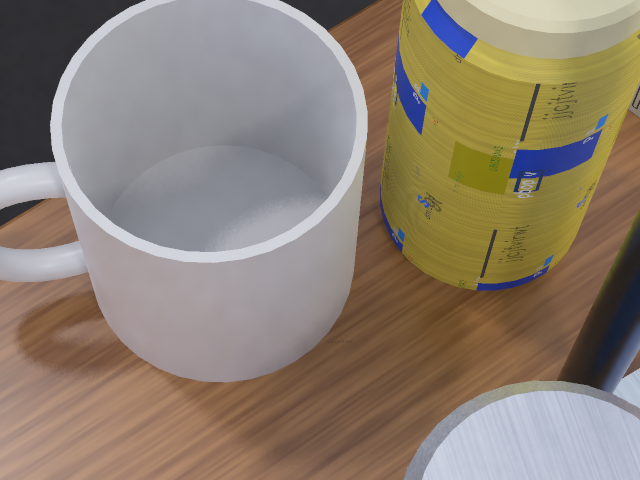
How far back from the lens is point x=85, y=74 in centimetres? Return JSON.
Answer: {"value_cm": 40.9}
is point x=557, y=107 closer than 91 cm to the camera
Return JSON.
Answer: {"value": true}
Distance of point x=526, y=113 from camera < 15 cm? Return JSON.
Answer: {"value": false}
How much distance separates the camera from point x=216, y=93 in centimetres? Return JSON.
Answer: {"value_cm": 46.1}
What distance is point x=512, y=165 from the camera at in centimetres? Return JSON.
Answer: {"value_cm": 39.2}
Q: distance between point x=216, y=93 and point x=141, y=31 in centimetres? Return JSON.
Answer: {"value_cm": 4.8}
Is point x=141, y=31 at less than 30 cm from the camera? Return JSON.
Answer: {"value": false}
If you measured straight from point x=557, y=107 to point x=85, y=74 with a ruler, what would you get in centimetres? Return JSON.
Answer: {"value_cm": 13.3}
